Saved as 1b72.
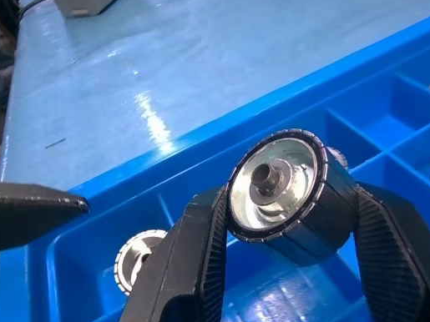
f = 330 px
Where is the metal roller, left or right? right
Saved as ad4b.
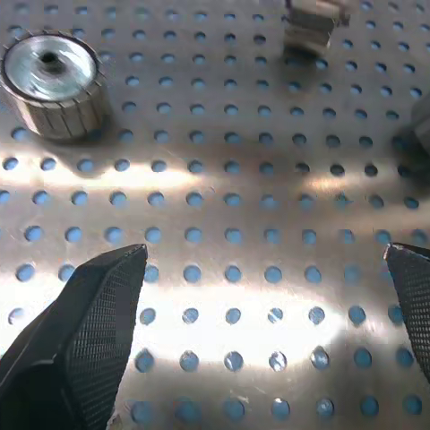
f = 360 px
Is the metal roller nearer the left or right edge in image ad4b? left
